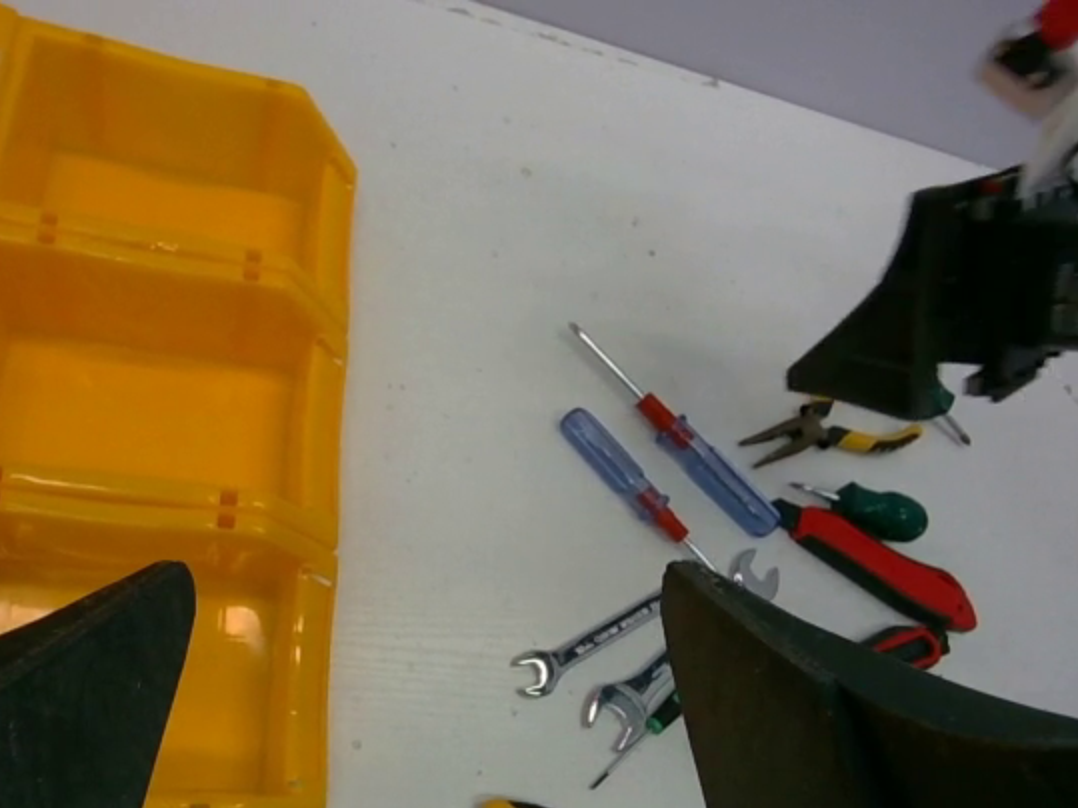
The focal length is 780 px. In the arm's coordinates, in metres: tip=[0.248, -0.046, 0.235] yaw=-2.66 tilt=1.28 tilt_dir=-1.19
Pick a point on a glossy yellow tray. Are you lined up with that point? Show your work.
Glossy yellow tray: at (79, 239)
Going straight down, the gripper lands at: (282, 699)
Gap right in the picture ≈ -0.108 m
Gap up in the picture ≈ 0.185 m
Picture right, in the arm's axes = (cos(yaw), sin(yaw)) = (cos(-2.66), sin(-2.66)) = (-0.886, -0.463)
Picture up, in the arm's axes = (-sin(yaw), cos(yaw)) = (0.463, -0.886)
Move = gap right × picture right + gap up × picture up = -0.108 × (-0.886, -0.463) + 0.185 × (0.463, -0.886) = (0.181, -0.114) m
Goal = tip + move = (0.248, -0.046) + (0.181, -0.114) = (0.429, -0.160) m
Distance to move = √(0.181² + (-0.114)²) = 0.214 m
Lined up (within 0.02 m)? 0.214 ≥ 0.02, so no
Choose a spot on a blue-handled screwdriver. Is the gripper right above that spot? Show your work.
Blue-handled screwdriver: at (591, 439)
Going straight down, the gripper lands at: (282, 699)
Gap right in the picture ≈ 0.174 m
Gap up in the picture ≈ 0.162 m
Picture right, in the arm's axes = (cos(yaw), sin(yaw)) = (cos(-2.66), sin(-2.66)) = (-0.886, -0.463)
Picture up, in the arm's axes = (-sin(yaw), cos(yaw)) = (0.463, -0.886)
Move = gap right × picture right + gap up × picture up = 0.174 × (-0.886, -0.463) + 0.162 × (0.463, -0.886) = (-0.079, -0.224) m
Goal = tip + move = (0.248, -0.046) + (-0.079, -0.224) = (0.169, -0.270) m
Distance to move = √((-0.079)² + (-0.224)²) = 0.238 m
Lined up (within 0.02 m)? 0.238 ≥ 0.02, so no
